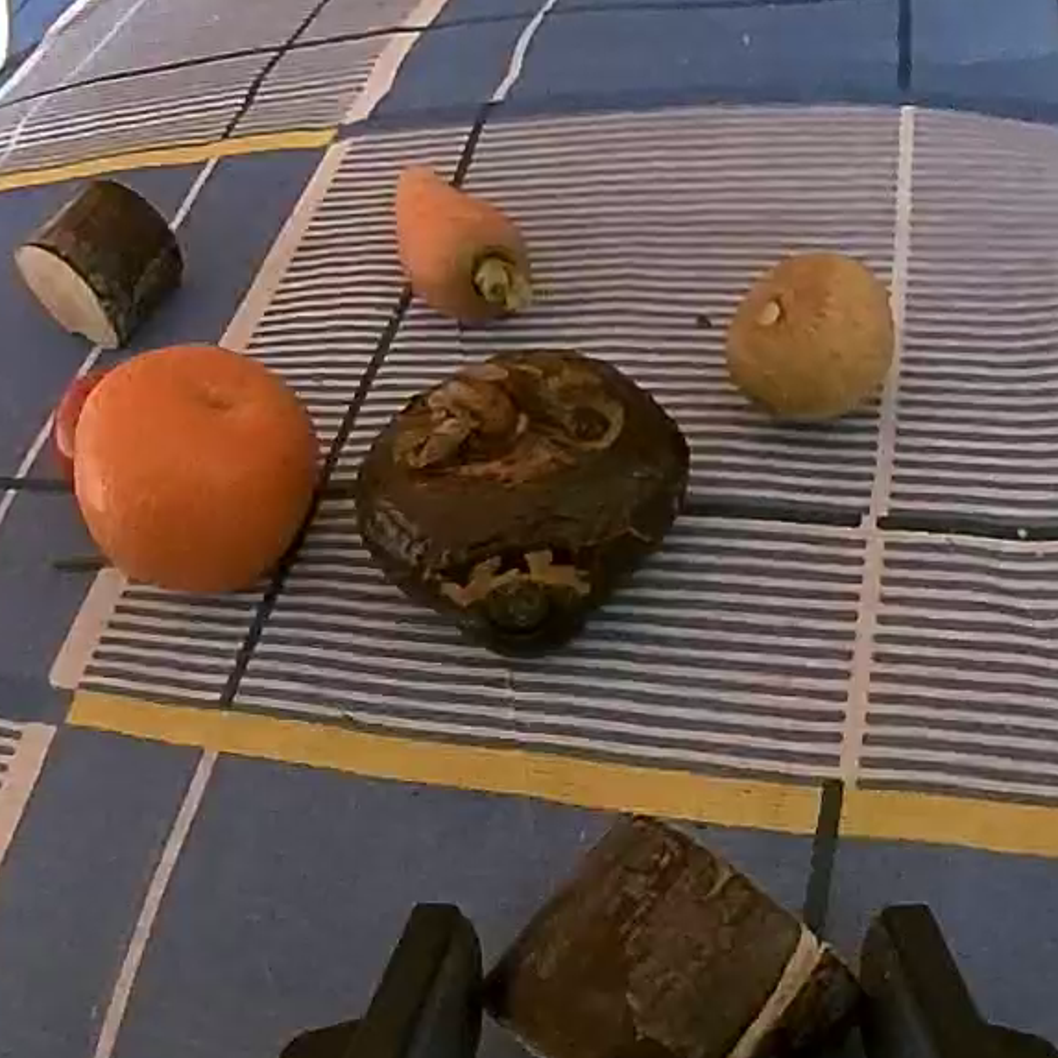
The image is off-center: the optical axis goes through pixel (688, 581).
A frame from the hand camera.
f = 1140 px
- Relative to the camera, where is the cut stub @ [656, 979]? Axes are x forward, y left, z up; units are centimeters.
= (10.2, 0.1, -3.2)
- in camera coordinates (x forward, y left, z up), what is the position of the carrot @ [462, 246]? use centimeters.
= (19.1, 3.6, 6.8)
